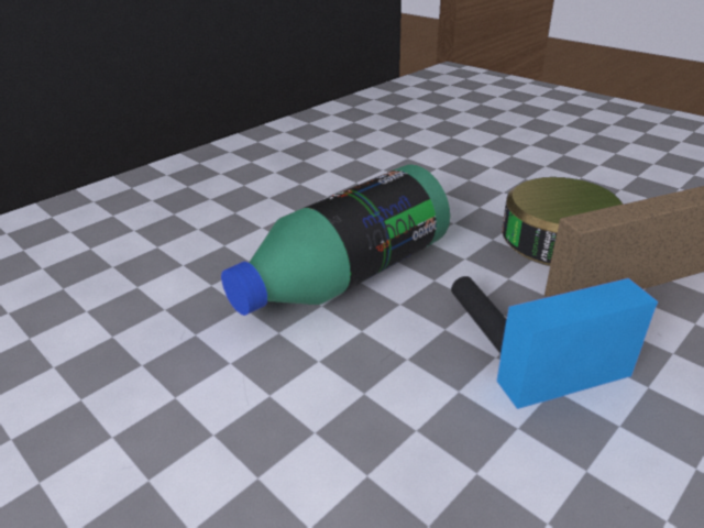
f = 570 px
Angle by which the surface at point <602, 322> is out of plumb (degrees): 0 deg
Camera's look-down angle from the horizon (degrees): 34 deg
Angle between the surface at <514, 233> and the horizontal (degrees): 90 deg
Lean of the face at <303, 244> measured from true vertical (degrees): 47 deg
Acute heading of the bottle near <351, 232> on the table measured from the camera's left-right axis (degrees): 42 deg
